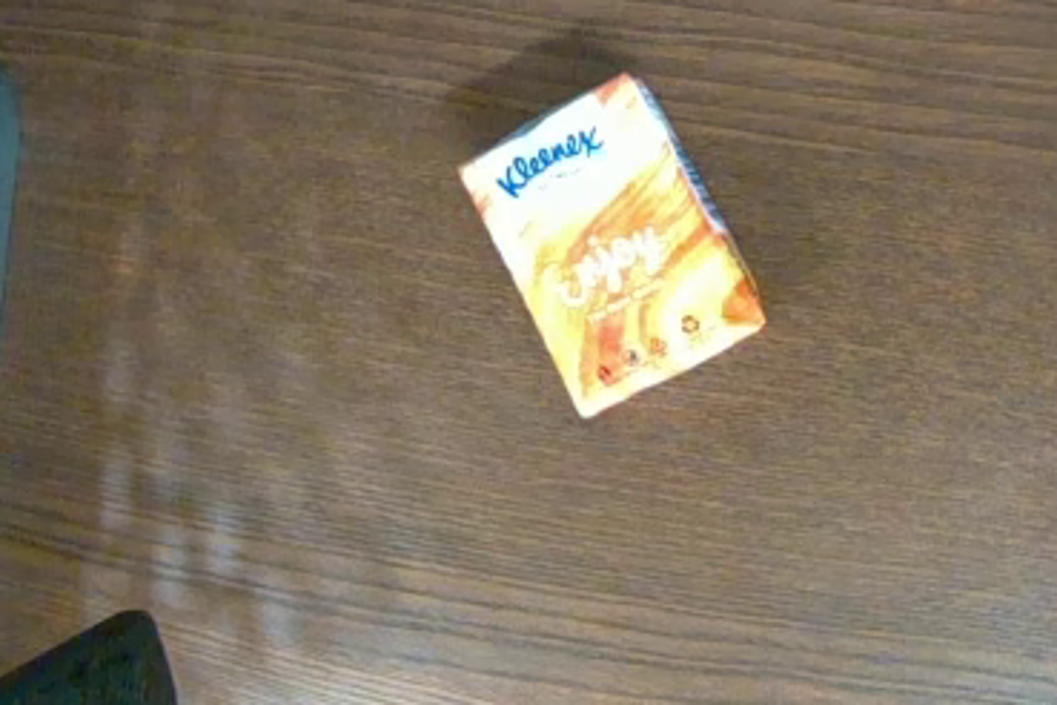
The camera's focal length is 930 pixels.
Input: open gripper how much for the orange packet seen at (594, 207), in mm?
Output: Approximately 53 mm.
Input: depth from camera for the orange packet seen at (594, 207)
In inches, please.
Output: Approximately 9.3 in.
